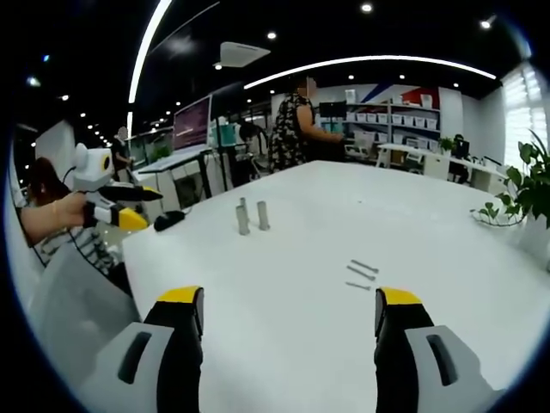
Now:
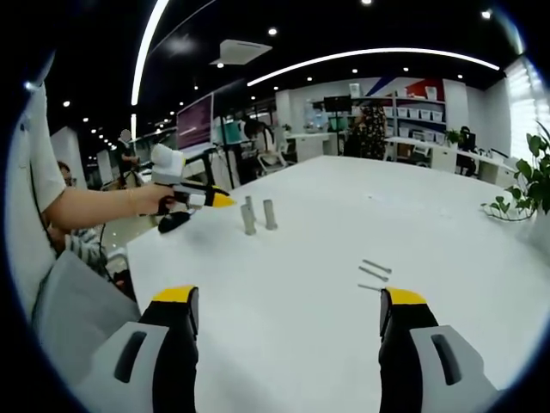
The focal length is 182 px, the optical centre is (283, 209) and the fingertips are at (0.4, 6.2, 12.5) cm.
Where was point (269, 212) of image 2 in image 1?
[263, 214]
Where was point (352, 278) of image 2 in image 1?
[341, 277]
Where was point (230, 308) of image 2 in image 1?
[225, 304]
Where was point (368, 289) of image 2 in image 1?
[355, 287]
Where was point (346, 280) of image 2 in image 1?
[336, 281]
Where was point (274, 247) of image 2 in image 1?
[267, 247]
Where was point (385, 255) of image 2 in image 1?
[373, 257]
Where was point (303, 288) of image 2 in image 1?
[294, 285]
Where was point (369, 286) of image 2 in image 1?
[357, 284]
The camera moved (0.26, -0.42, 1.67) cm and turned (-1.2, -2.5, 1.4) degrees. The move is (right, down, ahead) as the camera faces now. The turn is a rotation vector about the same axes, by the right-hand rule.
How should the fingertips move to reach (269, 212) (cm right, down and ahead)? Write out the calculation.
Match in image 1: (263, 214)
Lens distortion: small
Corrected for the turn = (263, 214) rotated by (1.2, 2.5, -1.4) degrees = (271, 211)
Parallax in x = 271 - 269 = 2 px, too small to triangulate
Depth by eye ~ 38.6 cm
Right of the camera = (x - centre x) * depth / focal length = (269 - 283) * 38.6 / 182 = -3.0 cm
Down from the camera = (y - centre y) * depth / focal length = (212 - 209) * 38.6 / 182 = 0.6 cm
Offset = (right, down, depth) - fingertips = (-3.0, 0.6, 38.6) - (0.4, 6.2, 12.5) = (-3.4, -5.6, 26.1) cm
Is that point where the fingertips would close? no
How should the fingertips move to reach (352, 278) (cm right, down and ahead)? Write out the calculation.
Match in image 1: (341, 277)
Lens distortion: small
Corrected for the turn = (341, 277) rotated by (1.2, 2.5, -1.4) degrees = (351, 272)
Parallax in y = 272 - 278 = -6 px, too small to triangulate
Depth by eye ~ 24.4 cm
Right of the camera ~ 10.2 cm
Down from the camera ~ 10.2 cm
Offset = (right, down, depth) - fingertips = (10.2, 10.2, 24.4) - (0.4, 6.2, 12.5) = (9.8, 4.0, 11.9) cm
Is that point where the fingertips would close? no
